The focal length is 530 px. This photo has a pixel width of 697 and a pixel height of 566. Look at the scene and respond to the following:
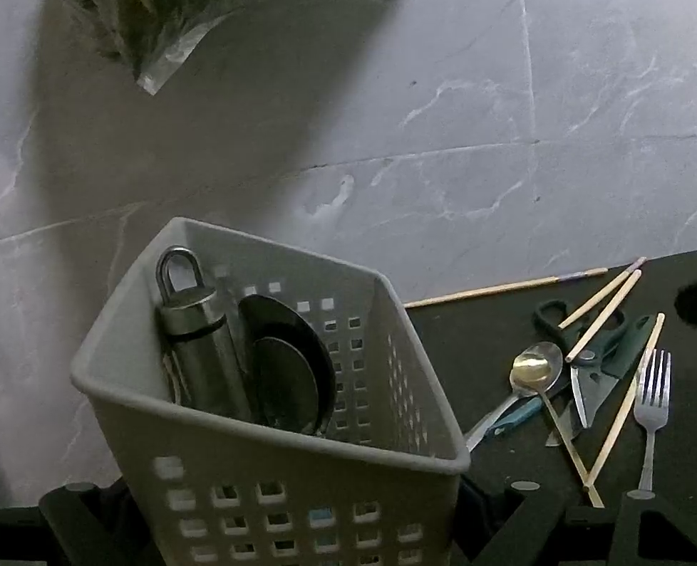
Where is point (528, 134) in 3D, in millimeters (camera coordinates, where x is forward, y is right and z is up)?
(460, 166, 139)

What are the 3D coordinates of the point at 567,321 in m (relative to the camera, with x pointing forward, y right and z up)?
(0.420, 0.184, -0.029)

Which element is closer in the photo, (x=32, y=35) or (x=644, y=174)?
(x=32, y=35)

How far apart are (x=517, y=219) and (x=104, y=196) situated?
0.37m

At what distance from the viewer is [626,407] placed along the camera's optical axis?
1.033ft

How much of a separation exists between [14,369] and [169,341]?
0.38 m

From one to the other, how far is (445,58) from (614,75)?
188 mm

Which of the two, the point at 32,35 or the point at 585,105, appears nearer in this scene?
the point at 32,35

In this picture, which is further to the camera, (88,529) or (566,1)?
(566,1)

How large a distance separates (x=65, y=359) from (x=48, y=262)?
0.307ft

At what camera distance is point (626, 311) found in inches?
17.45

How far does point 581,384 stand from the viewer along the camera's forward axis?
331 millimetres

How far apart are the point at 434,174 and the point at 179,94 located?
8.73 inches

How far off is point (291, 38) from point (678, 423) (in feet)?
1.29

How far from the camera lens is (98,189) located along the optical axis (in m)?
0.39

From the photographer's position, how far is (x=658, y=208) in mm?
525

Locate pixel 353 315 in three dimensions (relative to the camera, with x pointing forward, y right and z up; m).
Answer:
(0.197, 0.002, -0.012)

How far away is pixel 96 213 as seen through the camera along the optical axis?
396 millimetres

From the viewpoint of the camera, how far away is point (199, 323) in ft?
0.48

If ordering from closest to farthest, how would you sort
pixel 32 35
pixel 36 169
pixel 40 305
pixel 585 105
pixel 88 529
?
pixel 88 529
pixel 32 35
pixel 36 169
pixel 40 305
pixel 585 105

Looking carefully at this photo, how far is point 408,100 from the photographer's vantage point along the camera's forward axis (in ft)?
1.40

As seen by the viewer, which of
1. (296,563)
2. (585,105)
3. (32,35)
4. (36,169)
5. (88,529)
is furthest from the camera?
(585,105)

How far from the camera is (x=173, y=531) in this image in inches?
3.91
